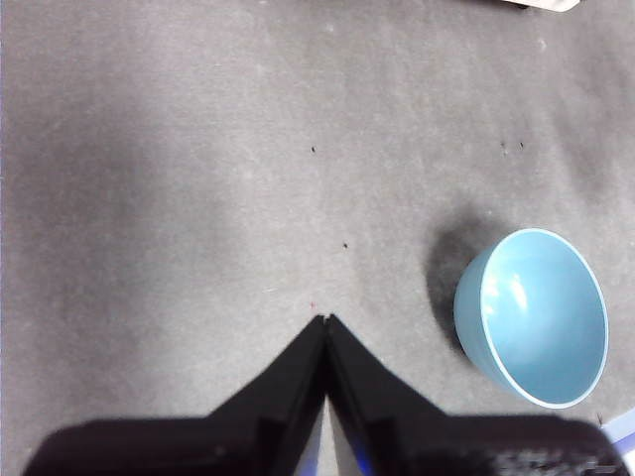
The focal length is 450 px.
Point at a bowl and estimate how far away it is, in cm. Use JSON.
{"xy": [536, 317], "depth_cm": 36.7}
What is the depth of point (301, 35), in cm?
34.2
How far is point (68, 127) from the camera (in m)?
0.259
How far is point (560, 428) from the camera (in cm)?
5.5
